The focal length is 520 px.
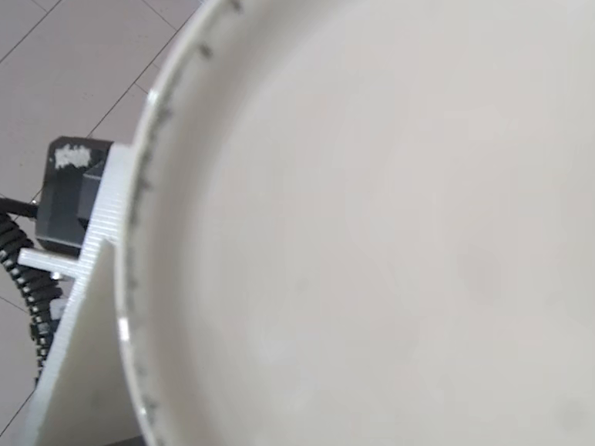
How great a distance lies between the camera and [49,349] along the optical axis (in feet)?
0.559

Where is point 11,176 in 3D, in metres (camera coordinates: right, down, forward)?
(-0.348, -0.050, 0.774)

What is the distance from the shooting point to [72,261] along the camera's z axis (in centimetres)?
17.9

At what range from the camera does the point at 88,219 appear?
17.4 centimetres

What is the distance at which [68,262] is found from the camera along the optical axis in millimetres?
178

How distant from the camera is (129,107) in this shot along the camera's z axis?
0.829 m

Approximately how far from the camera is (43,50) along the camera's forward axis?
80.9cm

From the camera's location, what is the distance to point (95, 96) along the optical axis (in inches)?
32.23

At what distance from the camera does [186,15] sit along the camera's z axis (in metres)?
0.871

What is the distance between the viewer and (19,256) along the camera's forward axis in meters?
0.185
